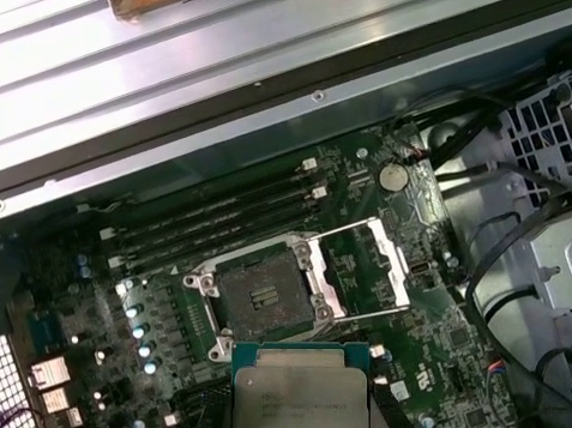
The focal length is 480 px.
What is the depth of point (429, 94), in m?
0.30
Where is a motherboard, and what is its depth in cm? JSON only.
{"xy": [324, 241], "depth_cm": 34.0}
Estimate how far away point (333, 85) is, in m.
0.19
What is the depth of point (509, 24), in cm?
19.2
